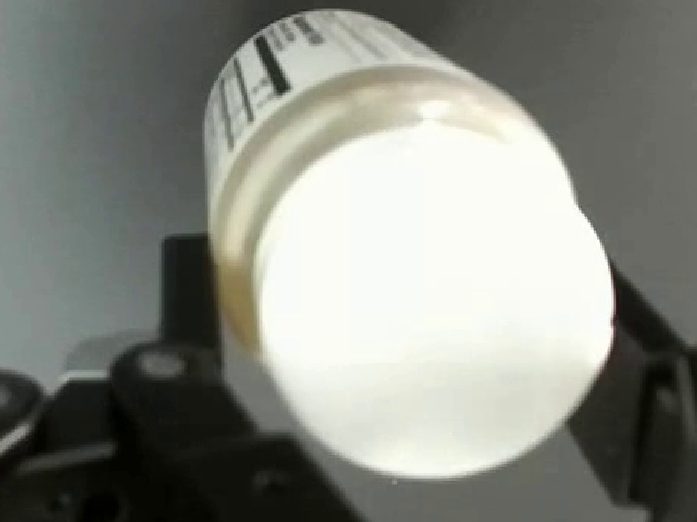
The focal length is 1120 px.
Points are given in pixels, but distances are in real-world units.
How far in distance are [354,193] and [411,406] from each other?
1.07 inches

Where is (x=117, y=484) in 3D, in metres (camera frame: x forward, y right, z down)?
(0.116, -0.024, 0.023)

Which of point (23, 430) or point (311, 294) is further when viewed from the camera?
point (311, 294)

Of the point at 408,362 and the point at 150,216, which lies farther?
the point at 150,216

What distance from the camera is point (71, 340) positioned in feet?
0.926

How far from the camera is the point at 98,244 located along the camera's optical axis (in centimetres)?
27.4

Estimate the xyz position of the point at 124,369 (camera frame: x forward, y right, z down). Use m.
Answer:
(0.123, -0.025, 0.012)

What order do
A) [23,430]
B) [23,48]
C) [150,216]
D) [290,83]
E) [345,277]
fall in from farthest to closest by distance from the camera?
[150,216] → [23,48] → [290,83] → [345,277] → [23,430]

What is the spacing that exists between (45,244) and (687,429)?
7.23 inches

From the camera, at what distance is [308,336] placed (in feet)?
0.453

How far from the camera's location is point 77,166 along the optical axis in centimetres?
26.5

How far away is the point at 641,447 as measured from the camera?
14.3cm

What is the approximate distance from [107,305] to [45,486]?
0.566 feet

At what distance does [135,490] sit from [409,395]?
0.039 meters

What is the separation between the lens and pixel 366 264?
5.38 inches

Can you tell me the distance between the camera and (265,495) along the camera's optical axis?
0.315 ft

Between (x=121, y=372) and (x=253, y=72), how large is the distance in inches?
3.07

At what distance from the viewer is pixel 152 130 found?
0.873 ft

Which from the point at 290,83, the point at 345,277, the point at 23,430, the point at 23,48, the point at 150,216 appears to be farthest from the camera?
the point at 150,216

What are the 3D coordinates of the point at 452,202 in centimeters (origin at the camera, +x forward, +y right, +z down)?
(13.6, 1.2, -0.7)

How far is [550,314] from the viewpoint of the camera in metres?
0.141

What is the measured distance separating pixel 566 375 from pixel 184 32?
0.148 m

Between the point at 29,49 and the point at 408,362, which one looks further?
the point at 29,49
